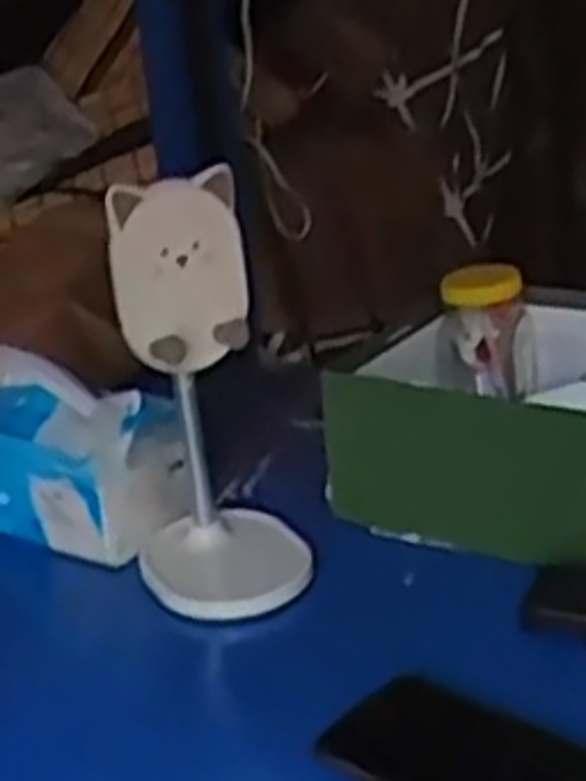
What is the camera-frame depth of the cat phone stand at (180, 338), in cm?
80.0
